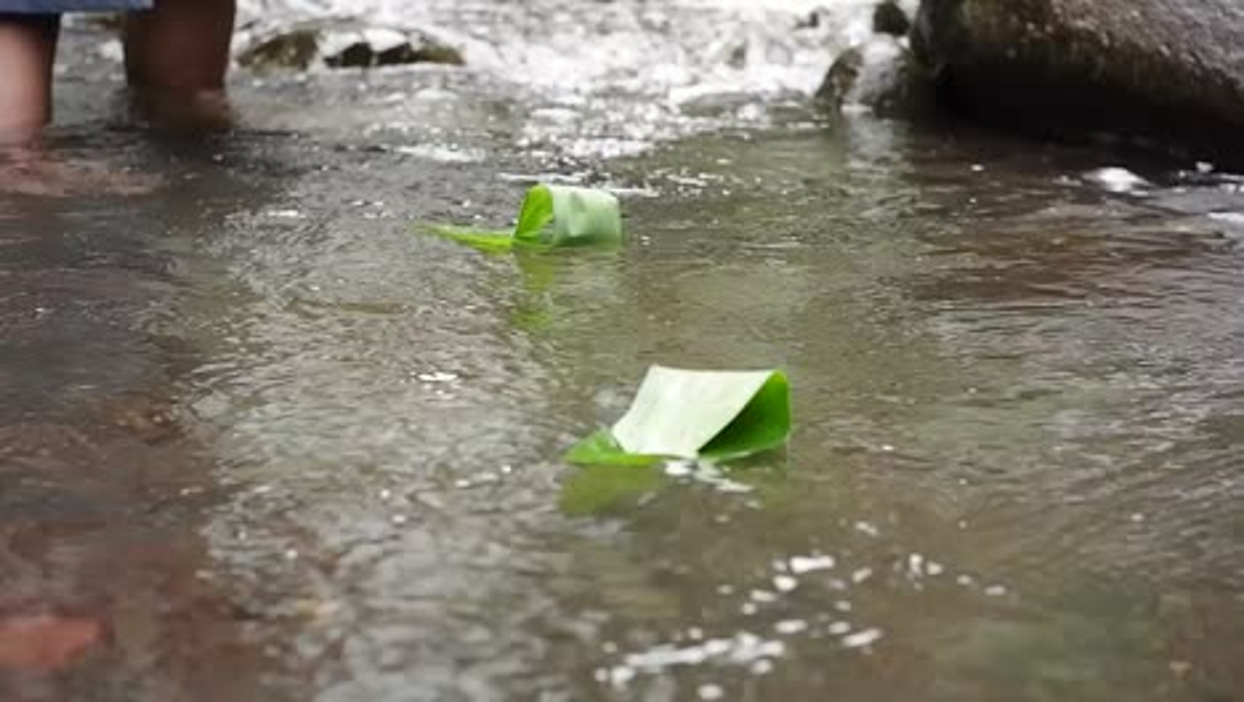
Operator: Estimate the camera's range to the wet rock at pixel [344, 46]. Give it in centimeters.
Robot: 352.3 cm
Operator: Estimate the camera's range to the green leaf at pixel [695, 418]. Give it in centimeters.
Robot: 158.8 cm
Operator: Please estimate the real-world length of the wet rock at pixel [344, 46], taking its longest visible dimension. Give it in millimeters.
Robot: 289 mm
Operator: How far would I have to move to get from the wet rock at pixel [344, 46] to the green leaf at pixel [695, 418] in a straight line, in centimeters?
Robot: 203.0 cm
